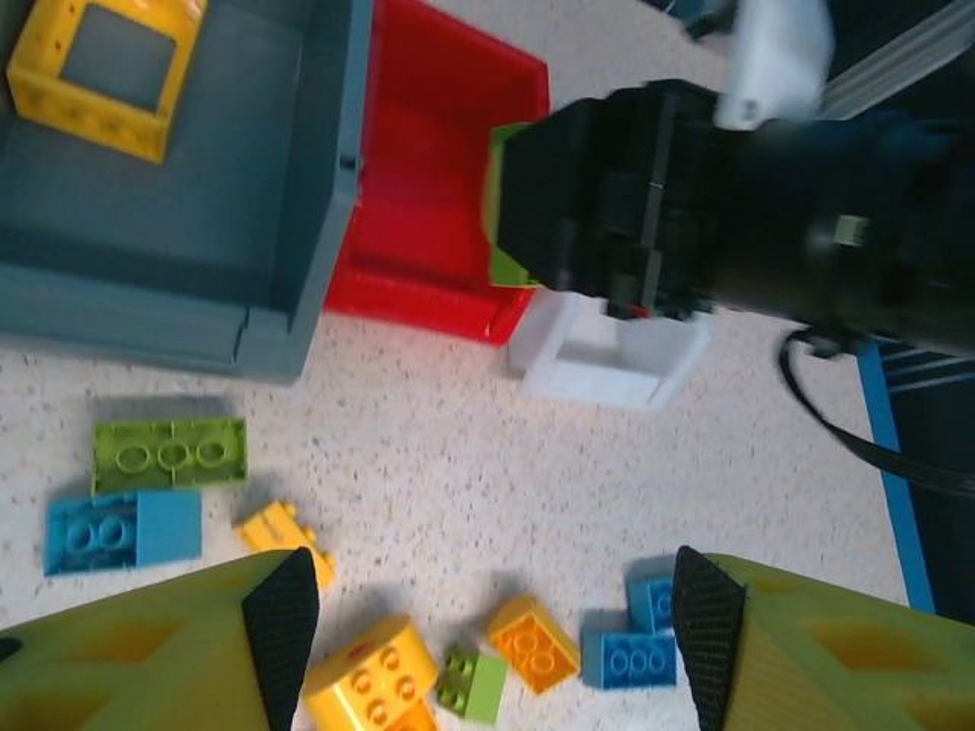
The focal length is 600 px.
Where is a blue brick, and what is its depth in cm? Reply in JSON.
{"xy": [147, 526], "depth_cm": 24.5}
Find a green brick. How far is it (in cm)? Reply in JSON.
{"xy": [201, 453], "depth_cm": 27.8}
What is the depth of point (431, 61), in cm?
36.2
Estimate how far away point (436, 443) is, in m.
0.36
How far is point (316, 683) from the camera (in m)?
0.28
